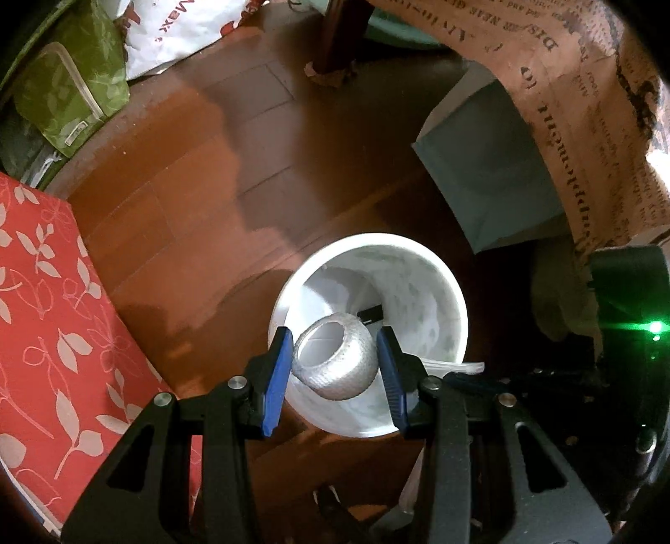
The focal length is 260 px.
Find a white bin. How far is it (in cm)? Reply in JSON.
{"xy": [427, 300], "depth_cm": 27.3}
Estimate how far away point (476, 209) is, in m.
0.39
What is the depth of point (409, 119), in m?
0.43
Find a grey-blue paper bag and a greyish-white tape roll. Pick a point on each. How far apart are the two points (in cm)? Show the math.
Grey-blue paper bag: at (490, 166), depth ≈ 31.7 cm
Greyish-white tape roll: at (335, 364), depth ≈ 10.1 cm
Offset in the image plane ≈ 30.7 cm
Depth offset = 31.7 − 10.1 = 21.6 cm
Total distance = √(offset in the image plane² + depth offset²) = √(30.7² + 21.6²) = 37.5 cm
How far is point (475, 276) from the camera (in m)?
0.45
